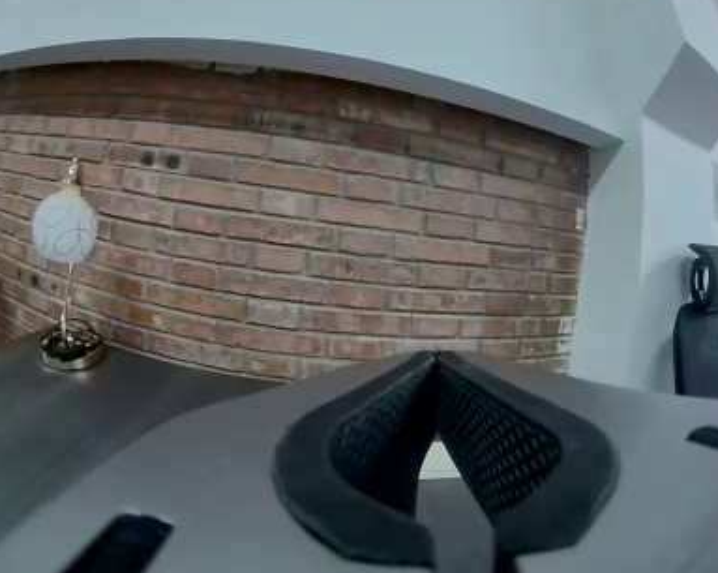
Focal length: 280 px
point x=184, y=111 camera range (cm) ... 56.5
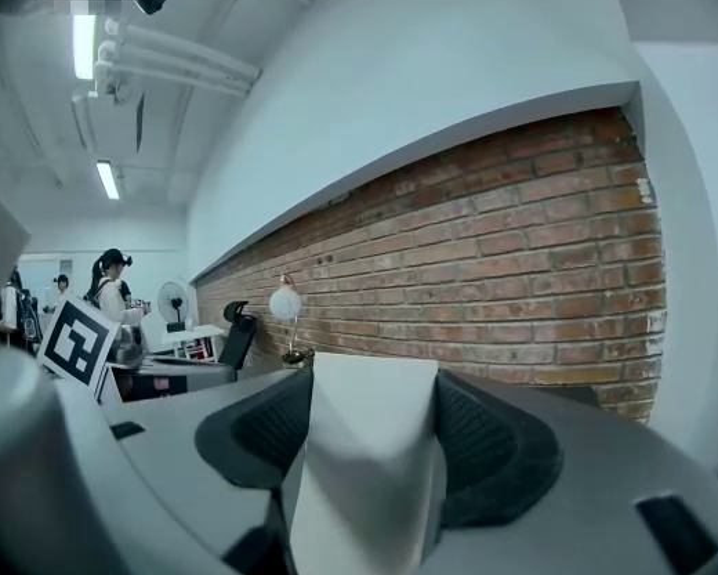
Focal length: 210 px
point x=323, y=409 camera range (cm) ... 9.1
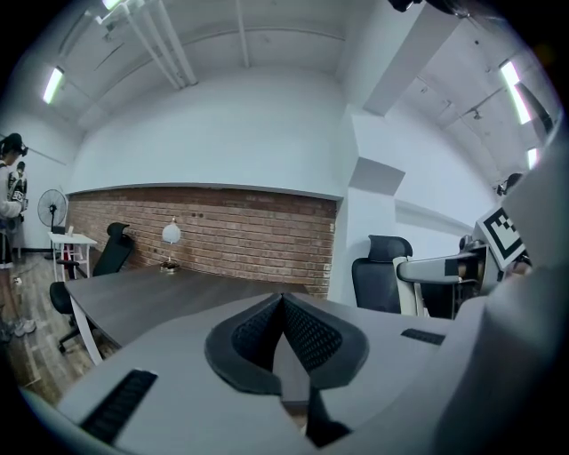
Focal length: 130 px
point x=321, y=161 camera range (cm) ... 92.6
